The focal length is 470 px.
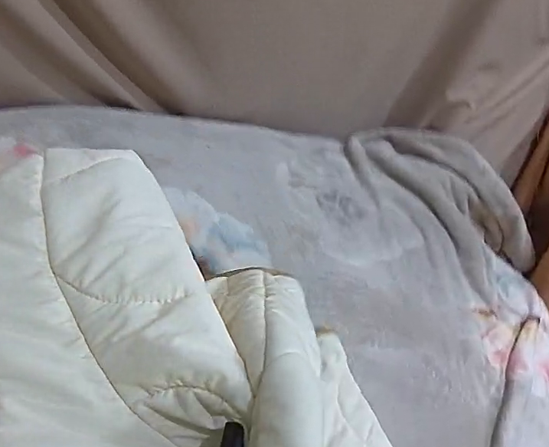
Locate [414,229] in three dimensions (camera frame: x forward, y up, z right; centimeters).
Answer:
(60.9, -0.4, 18.5)

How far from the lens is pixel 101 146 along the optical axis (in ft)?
1.535

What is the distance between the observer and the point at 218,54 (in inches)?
21.17

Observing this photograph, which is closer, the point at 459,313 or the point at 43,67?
the point at 43,67

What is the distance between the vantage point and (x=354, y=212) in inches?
23.15

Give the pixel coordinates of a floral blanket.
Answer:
[425,243]

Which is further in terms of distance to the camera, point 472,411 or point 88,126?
point 88,126

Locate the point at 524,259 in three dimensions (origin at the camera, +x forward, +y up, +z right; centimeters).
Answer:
(73.6, -4.6, 43.1)

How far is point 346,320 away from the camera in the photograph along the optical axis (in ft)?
1.456

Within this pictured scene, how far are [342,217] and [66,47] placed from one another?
14.78 inches

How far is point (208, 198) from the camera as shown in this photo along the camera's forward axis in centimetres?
48.5

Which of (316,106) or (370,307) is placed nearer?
(370,307)

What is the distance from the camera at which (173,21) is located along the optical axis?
479 mm

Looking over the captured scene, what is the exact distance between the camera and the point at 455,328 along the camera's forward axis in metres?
0.518

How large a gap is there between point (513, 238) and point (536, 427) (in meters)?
0.380

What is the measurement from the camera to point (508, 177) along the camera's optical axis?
0.772m

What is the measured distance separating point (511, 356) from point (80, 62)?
609mm

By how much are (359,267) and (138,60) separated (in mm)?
342
